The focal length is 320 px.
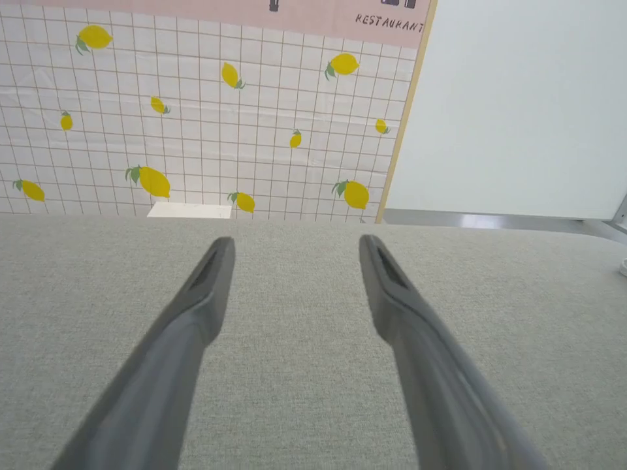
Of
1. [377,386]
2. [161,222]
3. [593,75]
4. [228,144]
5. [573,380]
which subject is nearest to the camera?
[377,386]

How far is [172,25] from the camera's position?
0.69m

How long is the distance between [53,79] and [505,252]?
101.3 cm

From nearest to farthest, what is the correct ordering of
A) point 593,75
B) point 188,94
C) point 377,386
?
point 377,386 → point 188,94 → point 593,75

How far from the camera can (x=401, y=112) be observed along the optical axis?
2.922 ft

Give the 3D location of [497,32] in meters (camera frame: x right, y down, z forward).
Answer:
(0.559, -0.616, 0.974)

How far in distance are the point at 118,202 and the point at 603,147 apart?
1.74m

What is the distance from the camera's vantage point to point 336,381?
0.772 feet

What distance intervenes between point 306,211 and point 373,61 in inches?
17.77

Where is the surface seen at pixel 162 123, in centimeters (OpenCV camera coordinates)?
(-39.6, -29.6, 79.7)

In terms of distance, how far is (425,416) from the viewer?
0.07 metres

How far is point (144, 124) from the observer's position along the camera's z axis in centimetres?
79.2

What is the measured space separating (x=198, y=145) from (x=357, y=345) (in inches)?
29.71

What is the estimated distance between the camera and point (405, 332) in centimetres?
8.0

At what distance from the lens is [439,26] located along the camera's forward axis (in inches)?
36.78

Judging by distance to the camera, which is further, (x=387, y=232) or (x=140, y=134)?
(x=140, y=134)

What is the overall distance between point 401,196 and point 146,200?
0.88 meters

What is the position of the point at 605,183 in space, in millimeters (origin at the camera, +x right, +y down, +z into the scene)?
(1187, -209, 1348)

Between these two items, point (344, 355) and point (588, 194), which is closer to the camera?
point (344, 355)

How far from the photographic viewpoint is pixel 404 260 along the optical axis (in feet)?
1.28

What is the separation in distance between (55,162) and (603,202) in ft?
6.62

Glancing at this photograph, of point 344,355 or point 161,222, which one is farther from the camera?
point 161,222

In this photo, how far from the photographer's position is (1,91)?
0.69 metres
